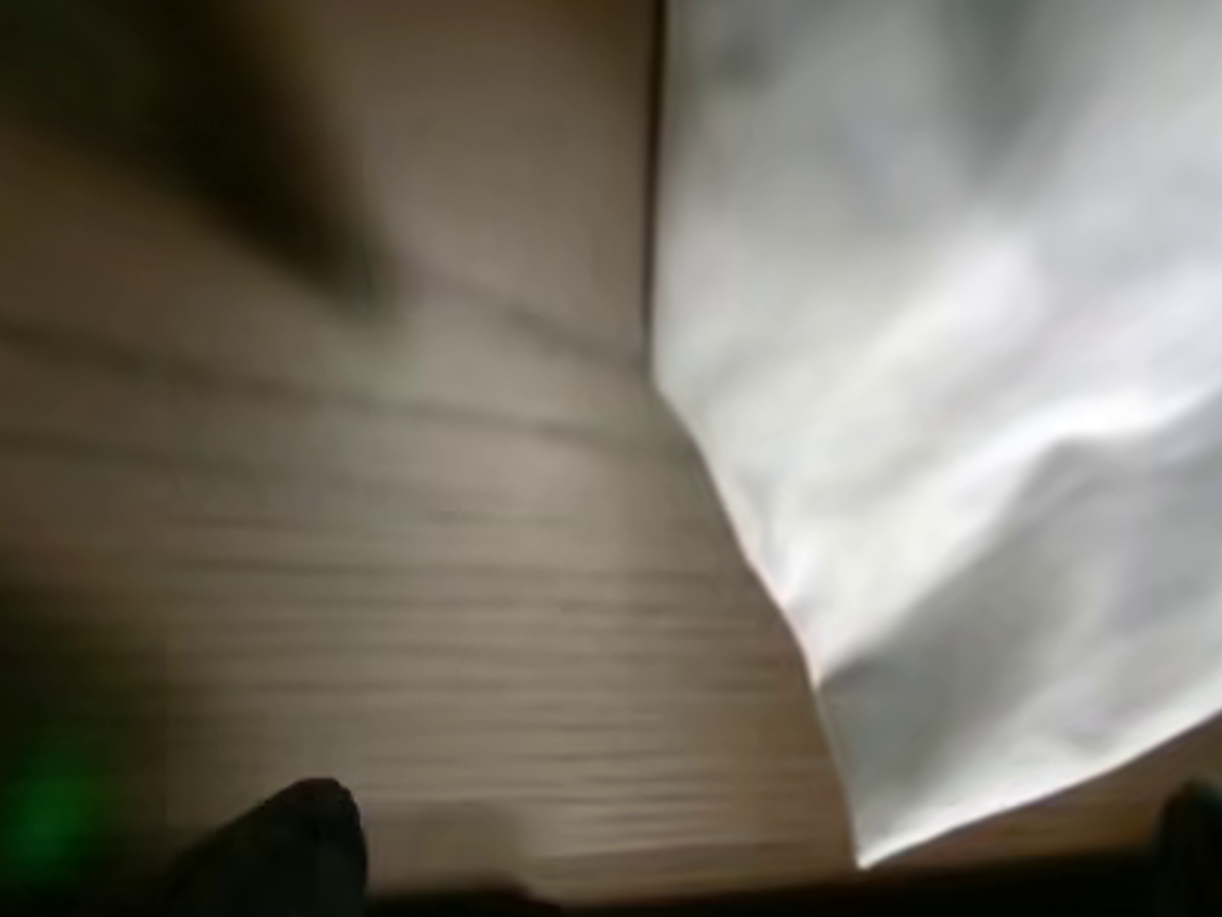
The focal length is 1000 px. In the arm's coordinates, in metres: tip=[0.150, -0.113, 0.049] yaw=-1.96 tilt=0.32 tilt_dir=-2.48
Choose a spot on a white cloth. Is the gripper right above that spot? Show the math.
White cloth: pixel (1198, 293)
Going straight down, the gripper lands at: (638, 462)
Gap right in the image: about 0.087 m
Gap up in the image: about 0.018 m
Image right, in the arm's axes = (cos(yaw), sin(yaw)) = (cos(-1.96), sin(-1.96)) = (-0.379, -0.925)
Image up, in the arm's axes = (-sin(yaw), cos(yaw)) = (0.925, -0.379)
Move = gap right * image right + gap up * image up = 0.087 * (-0.379, -0.925) + 0.018 * (0.925, -0.379) = (-0.016, -0.087) m
Goal = tip + move = (0.150, -0.113) + (-0.016, -0.087) = (0.134, -0.200) m
Distance to move = sqrt((-0.016)^2 + (-0.087)^2) = 0.088 m
Lined up (within 0.02 m)? 0.088 >= 0.02, so no
